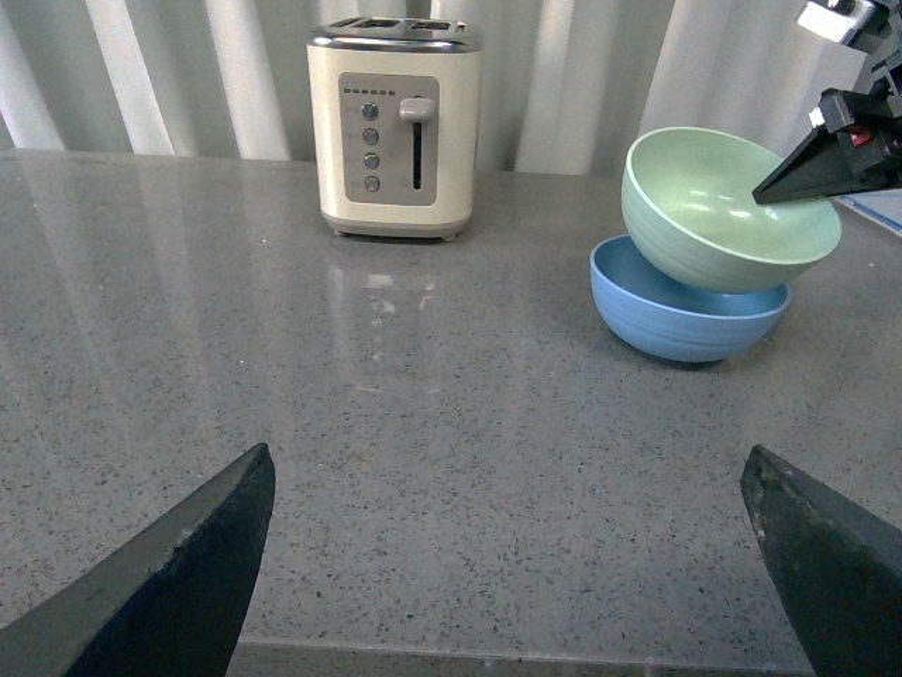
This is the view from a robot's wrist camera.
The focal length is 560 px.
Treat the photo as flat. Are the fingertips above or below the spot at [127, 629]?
Above.
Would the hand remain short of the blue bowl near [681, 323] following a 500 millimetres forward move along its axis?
No.
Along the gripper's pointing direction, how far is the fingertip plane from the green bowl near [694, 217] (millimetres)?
336 millimetres.
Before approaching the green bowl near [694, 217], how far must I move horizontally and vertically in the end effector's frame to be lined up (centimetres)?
17.5 centimetres to the right, 5.8 centimetres down.
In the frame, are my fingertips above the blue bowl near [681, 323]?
No.
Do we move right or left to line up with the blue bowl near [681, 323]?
Right.
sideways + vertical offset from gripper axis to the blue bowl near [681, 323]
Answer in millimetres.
135 millimetres to the right, 92 millimetres down.
